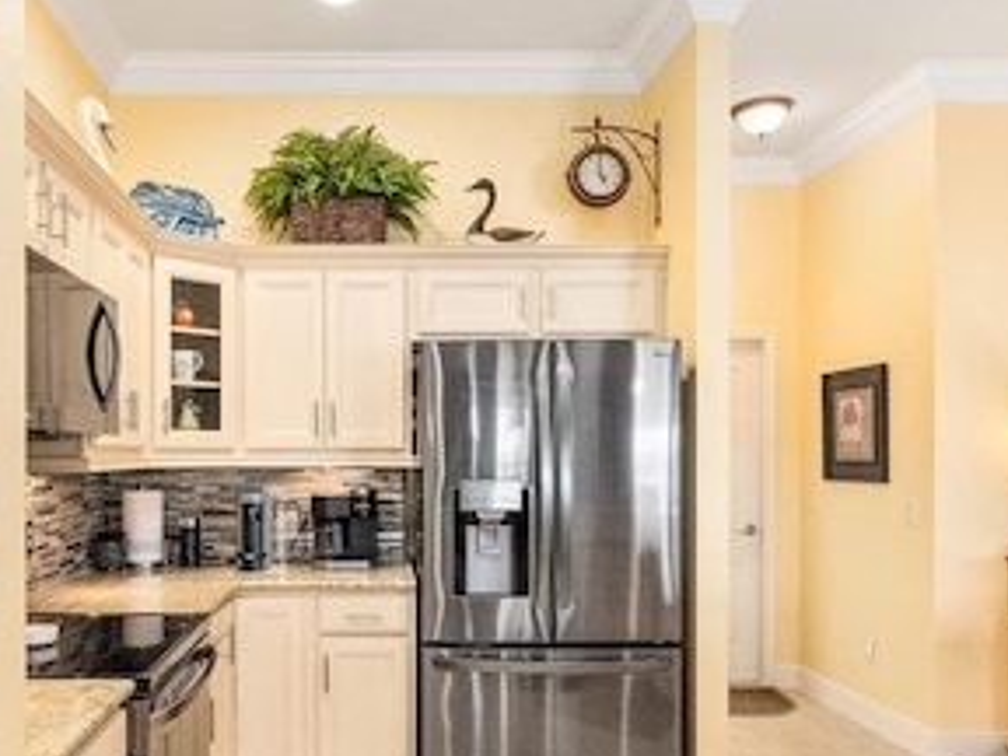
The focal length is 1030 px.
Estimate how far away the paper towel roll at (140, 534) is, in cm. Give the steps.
Endpoints: (142, 487), (142, 571)
Real size: about 32.7 cm
Apparent size = 571 - 487 = 84 px
Distance = focal length * real size / apparent size = 1030 * 32.7 / 84 = 401.0 cm
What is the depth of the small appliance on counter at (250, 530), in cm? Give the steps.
Endpoints: (252, 491), (252, 571)
Real size: about 32.9 cm
Apparent size = 571 - 491 = 80 px
Distance = focal length * real size / apparent size = 1030 * 32.9 / 80 = 423.6 cm
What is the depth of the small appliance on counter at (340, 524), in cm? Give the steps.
Endpoints: (351, 489), (350, 562)
Real size: about 30.1 cm
Apparent size = sqrt((351 - 350)^2 + (562 - 489)^2) = 73 px
Distance = focal length * real size / apparent size = 1030 * 30.1 / 73 = 424.7 cm
